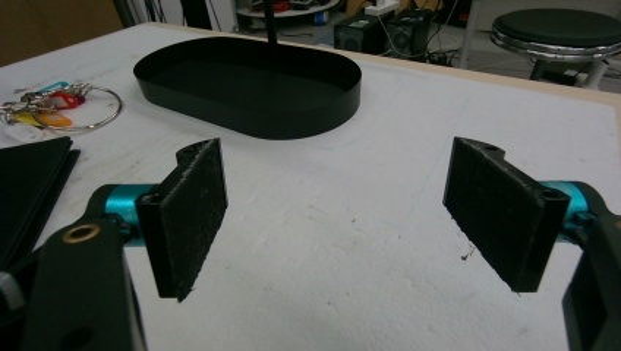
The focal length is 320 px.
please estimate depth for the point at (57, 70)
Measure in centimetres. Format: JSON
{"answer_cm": 49.0}

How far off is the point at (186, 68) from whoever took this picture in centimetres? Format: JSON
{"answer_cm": 45.4}

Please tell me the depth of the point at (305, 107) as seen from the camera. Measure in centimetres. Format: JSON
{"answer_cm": 34.7}

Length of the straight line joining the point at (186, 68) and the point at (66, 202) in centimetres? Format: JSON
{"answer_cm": 26.8}

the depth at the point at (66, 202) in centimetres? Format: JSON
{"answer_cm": 25.2}

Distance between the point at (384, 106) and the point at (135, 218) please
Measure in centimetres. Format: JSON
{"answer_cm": 29.9}

